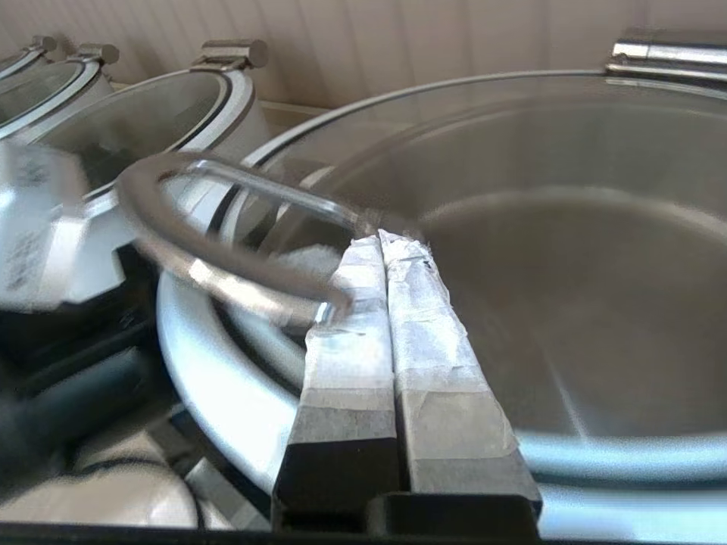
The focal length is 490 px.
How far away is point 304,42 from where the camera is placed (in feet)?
1.990

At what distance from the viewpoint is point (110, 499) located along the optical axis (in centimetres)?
32.6

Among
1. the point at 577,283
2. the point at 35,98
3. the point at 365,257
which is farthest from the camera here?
the point at 35,98

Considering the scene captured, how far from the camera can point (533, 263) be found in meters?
0.293

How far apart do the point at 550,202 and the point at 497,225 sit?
0.118ft

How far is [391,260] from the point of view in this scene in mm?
120

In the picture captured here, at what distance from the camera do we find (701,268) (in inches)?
10.13

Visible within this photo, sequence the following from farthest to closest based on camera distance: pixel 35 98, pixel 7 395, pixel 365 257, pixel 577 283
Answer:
1. pixel 35 98
2. pixel 577 283
3. pixel 7 395
4. pixel 365 257

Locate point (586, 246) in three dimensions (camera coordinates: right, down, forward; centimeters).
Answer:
(12.9, -1.5, 28.7)

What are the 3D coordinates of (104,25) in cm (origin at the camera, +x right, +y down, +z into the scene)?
(-50.0, -47.7, 91.2)

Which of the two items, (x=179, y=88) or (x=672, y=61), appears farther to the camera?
(x=179, y=88)

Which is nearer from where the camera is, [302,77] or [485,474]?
[485,474]

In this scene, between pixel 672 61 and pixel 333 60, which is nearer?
pixel 672 61

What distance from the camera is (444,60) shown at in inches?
19.30

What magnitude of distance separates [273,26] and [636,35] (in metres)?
0.455

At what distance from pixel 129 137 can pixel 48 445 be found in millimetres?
514

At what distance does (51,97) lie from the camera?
71.4cm

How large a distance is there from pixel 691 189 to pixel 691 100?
1.93 inches

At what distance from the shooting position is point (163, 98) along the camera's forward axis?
604 millimetres

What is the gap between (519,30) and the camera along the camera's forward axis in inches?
16.70

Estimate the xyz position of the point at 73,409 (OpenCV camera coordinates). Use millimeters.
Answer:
(-116, 55, 188)

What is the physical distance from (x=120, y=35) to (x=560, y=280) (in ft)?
3.106
